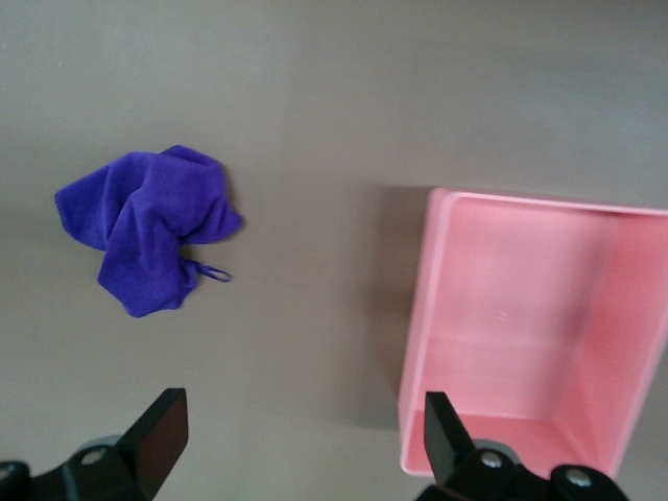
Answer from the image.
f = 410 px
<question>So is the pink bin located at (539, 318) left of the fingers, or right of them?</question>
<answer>The pink bin? right.</answer>
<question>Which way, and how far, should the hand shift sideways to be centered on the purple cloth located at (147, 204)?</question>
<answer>It comes to 0.184 m to the left.</answer>
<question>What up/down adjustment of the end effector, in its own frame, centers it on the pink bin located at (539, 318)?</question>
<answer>The gripper should go 0.061 m down.</answer>
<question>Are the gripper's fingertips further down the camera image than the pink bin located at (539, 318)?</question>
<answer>Yes.</answer>
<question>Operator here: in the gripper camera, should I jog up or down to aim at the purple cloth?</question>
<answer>Move up in the image.</answer>
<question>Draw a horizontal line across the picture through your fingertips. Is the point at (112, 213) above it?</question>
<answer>Yes.</answer>
